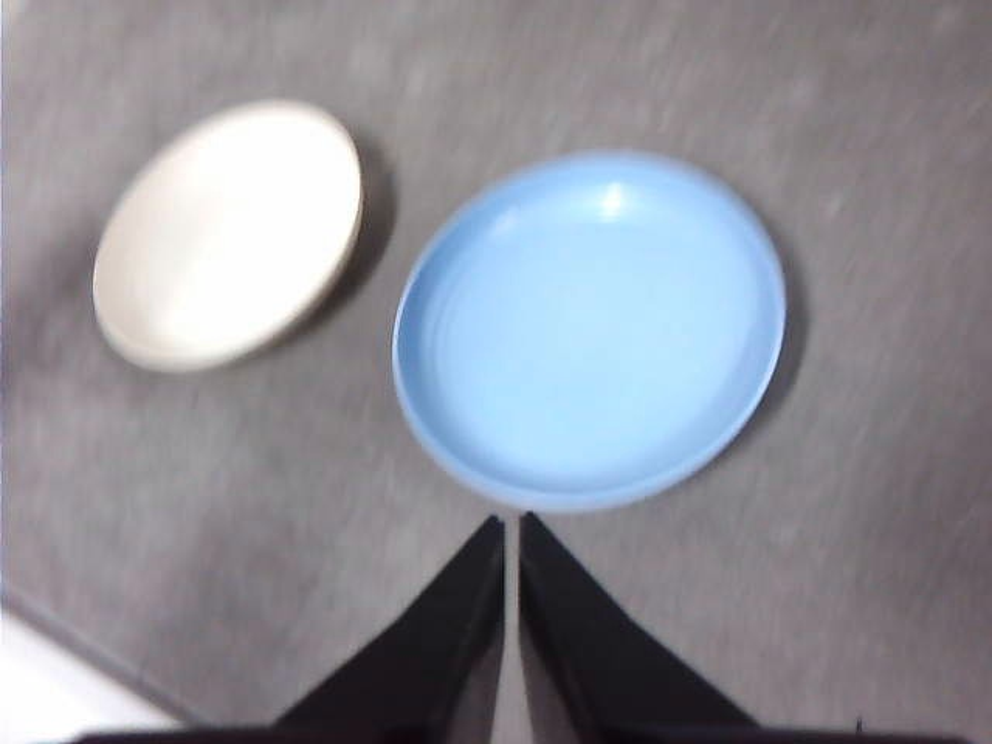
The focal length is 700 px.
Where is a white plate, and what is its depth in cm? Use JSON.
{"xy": [228, 236], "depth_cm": 47.9}
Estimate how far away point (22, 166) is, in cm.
59.4
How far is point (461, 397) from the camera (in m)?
0.38
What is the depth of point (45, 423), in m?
0.47
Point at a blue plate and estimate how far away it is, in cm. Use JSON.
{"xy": [591, 318], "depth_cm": 37.5}
